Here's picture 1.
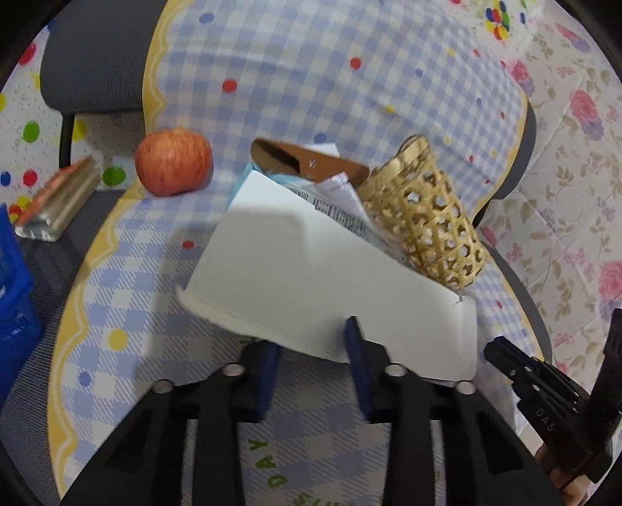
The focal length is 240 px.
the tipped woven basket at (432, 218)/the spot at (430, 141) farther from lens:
spot at (430, 141)
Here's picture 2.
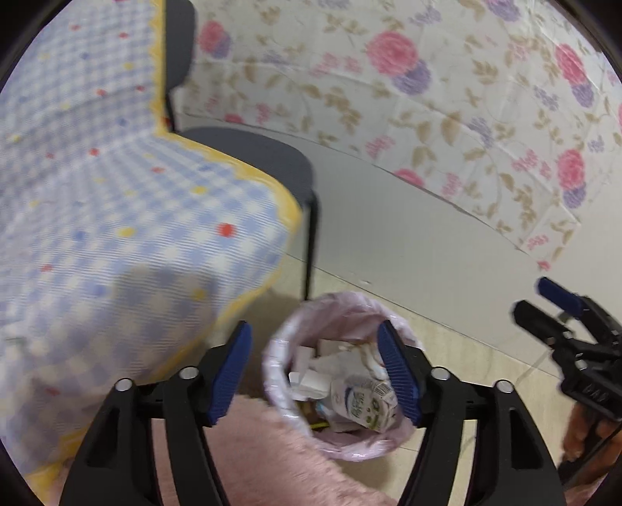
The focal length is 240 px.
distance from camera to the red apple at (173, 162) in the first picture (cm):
17
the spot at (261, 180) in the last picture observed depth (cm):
25
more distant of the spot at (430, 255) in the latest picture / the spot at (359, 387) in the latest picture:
spot at (430, 255) in the latest picture
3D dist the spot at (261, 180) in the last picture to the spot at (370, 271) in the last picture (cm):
55
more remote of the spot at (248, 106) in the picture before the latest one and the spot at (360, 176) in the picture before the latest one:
spot at (360, 176) in the picture before the latest one
